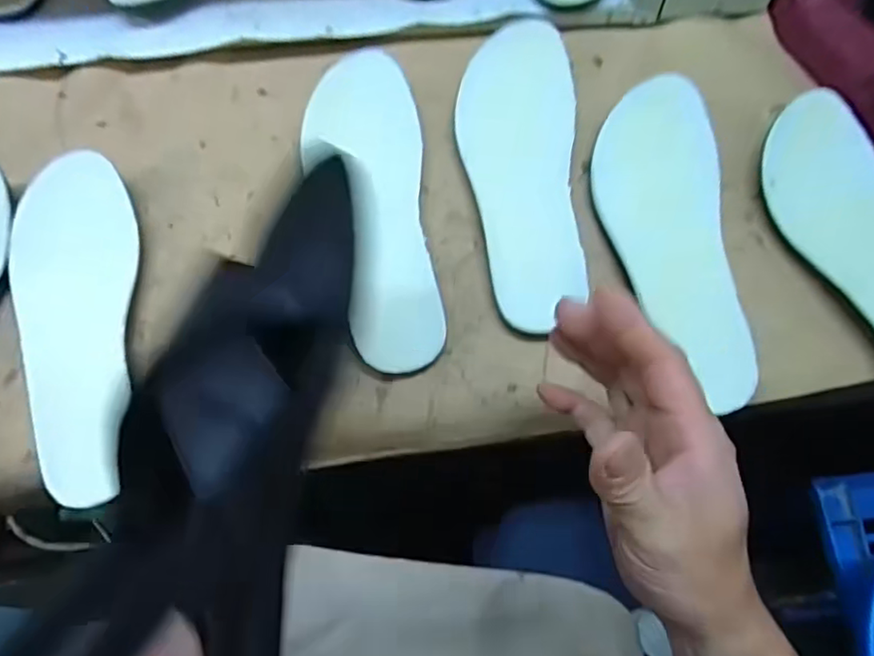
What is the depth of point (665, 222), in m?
0.418
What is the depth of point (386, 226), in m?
0.433
